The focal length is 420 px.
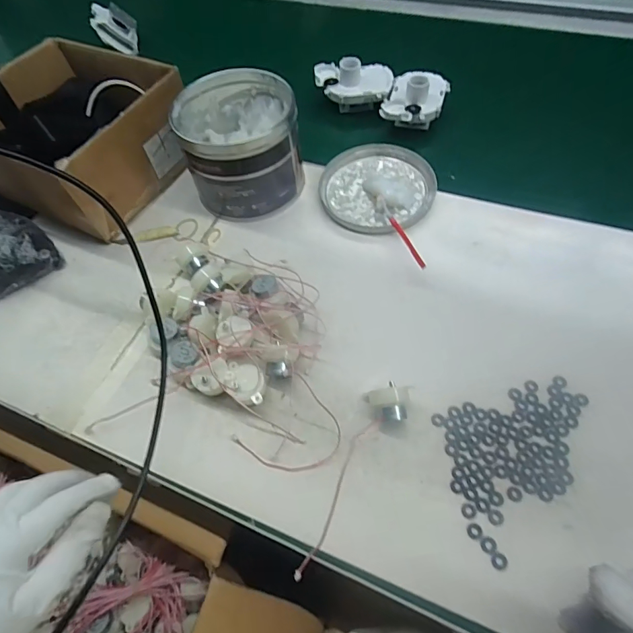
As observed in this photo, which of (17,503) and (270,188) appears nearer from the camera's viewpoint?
(17,503)

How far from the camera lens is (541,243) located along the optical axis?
424 mm

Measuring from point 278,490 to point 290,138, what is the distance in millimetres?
331

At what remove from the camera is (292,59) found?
107.4 centimetres

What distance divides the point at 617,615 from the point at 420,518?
0.427 ft

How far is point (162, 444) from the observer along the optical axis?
0.351m

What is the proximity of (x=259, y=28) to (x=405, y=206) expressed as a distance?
85.7 cm

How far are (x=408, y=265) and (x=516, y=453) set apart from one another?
0.635 feet

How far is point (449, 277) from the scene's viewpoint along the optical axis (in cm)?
41.8

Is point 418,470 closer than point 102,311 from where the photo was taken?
Yes

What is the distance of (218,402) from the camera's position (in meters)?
0.366

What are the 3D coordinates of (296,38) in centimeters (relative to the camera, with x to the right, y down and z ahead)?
(-4.9, -69.8, 104.5)

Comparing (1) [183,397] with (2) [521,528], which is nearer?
(2) [521,528]

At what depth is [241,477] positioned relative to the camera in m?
0.333

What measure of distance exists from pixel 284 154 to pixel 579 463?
0.382m

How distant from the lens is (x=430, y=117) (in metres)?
0.508

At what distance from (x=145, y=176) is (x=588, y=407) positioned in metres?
0.497

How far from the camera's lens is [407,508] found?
315 mm

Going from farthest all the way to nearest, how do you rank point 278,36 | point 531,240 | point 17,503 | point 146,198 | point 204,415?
point 278,36, point 146,198, point 531,240, point 204,415, point 17,503

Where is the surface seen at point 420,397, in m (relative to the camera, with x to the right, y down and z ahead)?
(0.088, 0.068, 0.356)

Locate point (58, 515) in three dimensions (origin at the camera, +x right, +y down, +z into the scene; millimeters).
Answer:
(-176, 136, 286)

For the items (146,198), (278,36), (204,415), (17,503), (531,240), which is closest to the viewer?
(17,503)

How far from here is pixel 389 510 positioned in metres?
0.315
